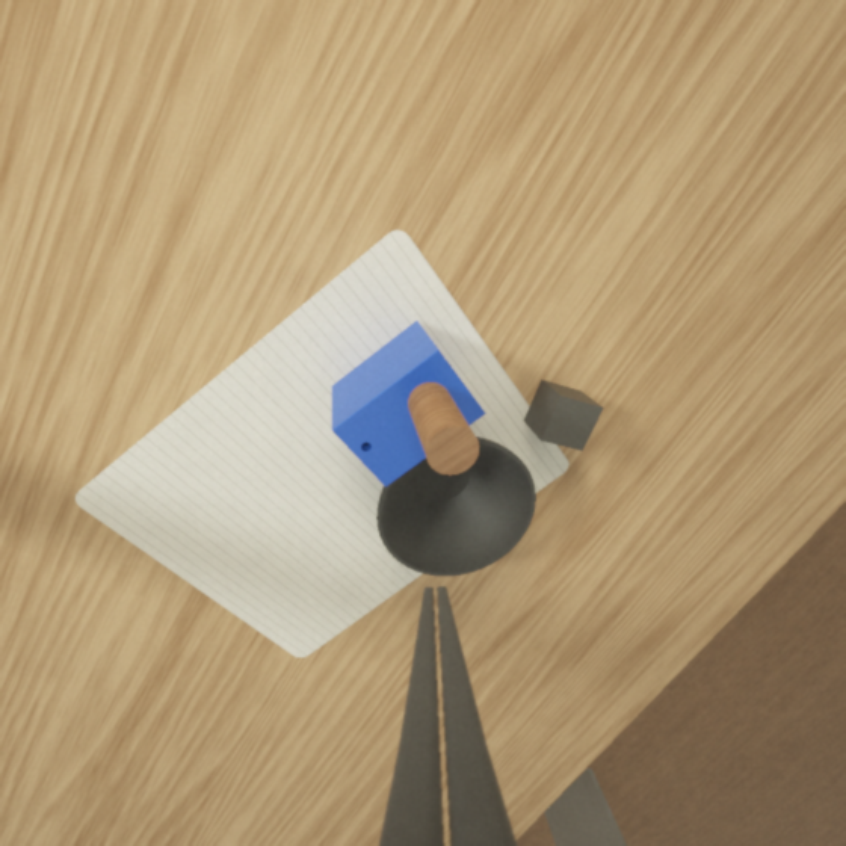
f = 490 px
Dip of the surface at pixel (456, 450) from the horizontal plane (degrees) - 0 degrees
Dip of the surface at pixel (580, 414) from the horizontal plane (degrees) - 0 degrees
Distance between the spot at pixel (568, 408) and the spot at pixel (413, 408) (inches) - 5.4in
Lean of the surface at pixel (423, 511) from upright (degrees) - 46 degrees
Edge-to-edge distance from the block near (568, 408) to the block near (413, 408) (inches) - 2.6in
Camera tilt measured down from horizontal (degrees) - 64 degrees
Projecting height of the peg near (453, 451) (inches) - 2.4in
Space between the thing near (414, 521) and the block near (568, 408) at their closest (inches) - 0.9in
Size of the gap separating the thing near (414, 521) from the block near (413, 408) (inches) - 0.3in
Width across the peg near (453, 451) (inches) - 1.0in
